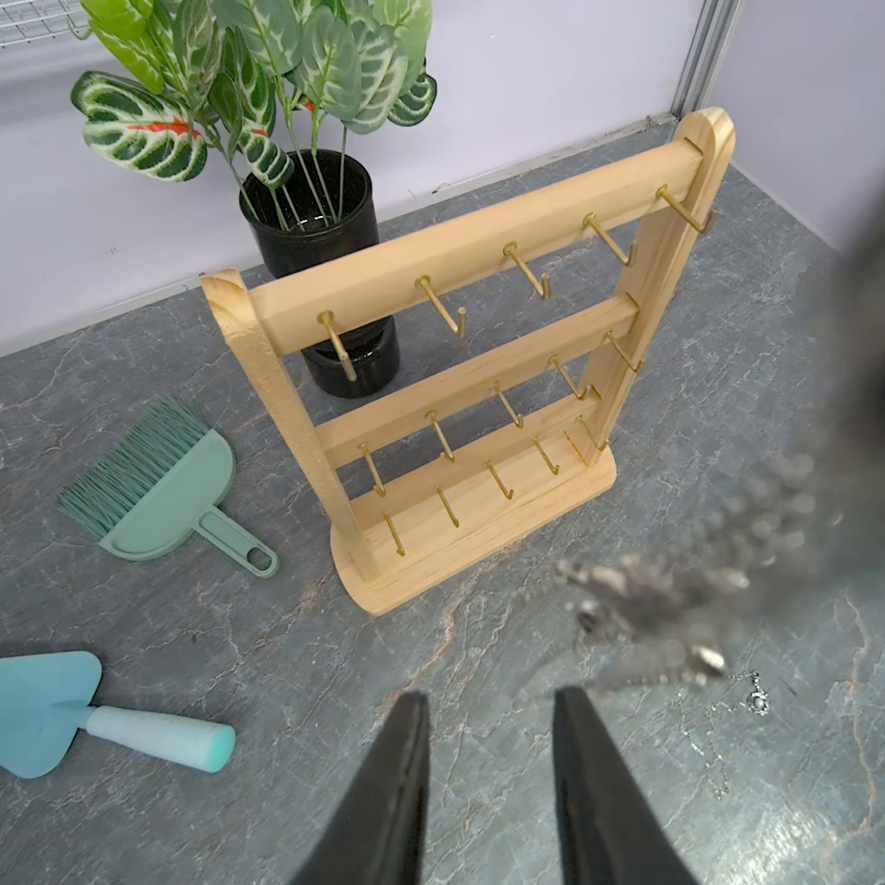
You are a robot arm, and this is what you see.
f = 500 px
Which way, up or down in its own camera frame, should the end effector shift to point directly at the wooden stand @ <457, 254>? Answer in a sentence.
Shift up.
What's the approach-axis offset to the wooden stand @ <457, 254> from the fingertips? Roughly is fine. Tell me briefly.
6 in more.
